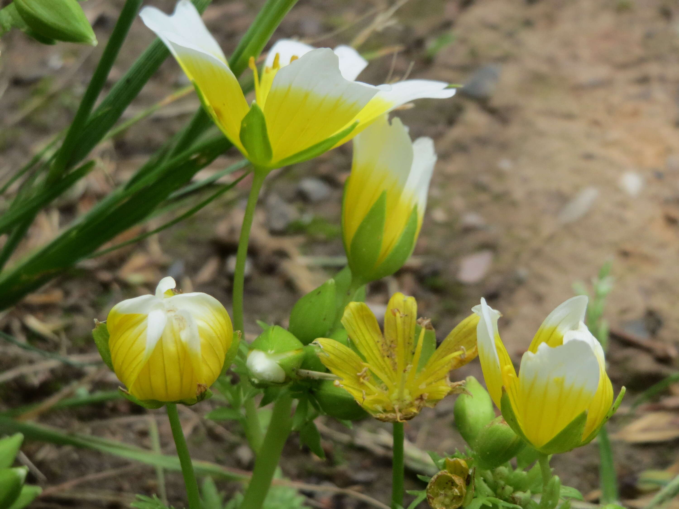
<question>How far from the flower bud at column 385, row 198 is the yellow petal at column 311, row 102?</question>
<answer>Around 1.3 centimetres.</answer>
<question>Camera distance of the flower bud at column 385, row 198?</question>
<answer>Roughly 9.0 centimetres from the viewpoint.</answer>
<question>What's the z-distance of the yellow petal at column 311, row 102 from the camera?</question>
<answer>About 8.2 centimetres from the camera.</answer>
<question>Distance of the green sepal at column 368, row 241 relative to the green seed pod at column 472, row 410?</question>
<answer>About 1.8 centimetres.</answer>
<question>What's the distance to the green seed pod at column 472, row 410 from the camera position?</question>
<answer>It's about 8.4 centimetres away.</answer>
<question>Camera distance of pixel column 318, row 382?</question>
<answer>It's roughly 8.4 centimetres from the lens.</answer>
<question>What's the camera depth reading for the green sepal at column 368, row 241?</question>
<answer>The depth is 9.0 centimetres.</answer>
